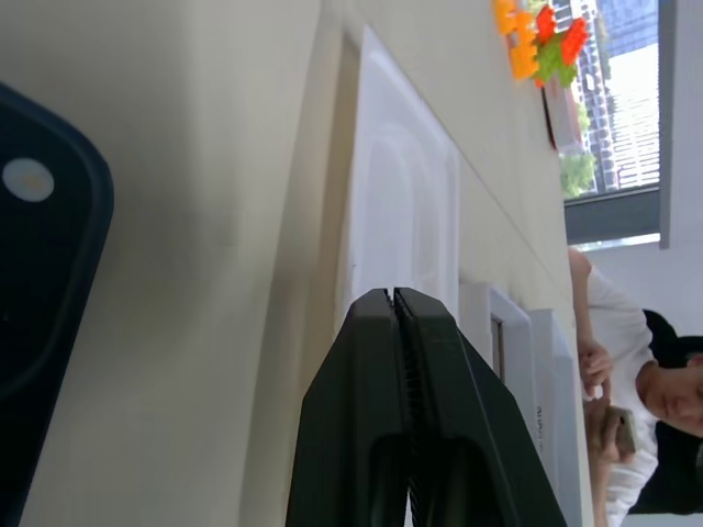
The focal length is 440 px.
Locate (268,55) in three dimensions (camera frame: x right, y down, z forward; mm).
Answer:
(-22, -57, 114)

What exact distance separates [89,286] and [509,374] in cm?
26.1

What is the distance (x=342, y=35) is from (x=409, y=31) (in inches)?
2.45

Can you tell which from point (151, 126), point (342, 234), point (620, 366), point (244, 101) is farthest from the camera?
point (620, 366)

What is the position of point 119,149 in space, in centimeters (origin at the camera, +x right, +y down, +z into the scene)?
(-4.2, -2.2, 7.8)

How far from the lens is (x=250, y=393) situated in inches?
3.87

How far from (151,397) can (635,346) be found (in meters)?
1.18

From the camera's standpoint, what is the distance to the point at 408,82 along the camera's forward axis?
6.98 inches

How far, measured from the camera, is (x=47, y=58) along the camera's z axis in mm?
69

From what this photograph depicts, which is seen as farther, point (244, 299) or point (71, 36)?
point (244, 299)

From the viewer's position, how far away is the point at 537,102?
48.8 cm

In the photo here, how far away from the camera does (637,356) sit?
1008mm

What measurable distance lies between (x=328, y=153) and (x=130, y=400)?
0.09 m

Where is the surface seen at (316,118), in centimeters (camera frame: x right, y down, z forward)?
(-1.1, -4.5, 12.9)

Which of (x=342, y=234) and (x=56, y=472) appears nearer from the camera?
(x=56, y=472)

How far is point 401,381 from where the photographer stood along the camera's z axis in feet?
0.22

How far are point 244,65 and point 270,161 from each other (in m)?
0.02

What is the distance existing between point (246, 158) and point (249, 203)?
0.01 meters

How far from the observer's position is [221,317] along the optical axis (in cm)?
9.3

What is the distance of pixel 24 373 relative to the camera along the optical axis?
0.199 feet

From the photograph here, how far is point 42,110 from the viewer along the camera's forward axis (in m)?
0.07

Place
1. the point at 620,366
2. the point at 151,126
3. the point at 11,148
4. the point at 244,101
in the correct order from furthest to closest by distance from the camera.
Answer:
the point at 620,366 > the point at 244,101 > the point at 151,126 > the point at 11,148

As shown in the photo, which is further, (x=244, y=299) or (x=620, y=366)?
(x=620, y=366)
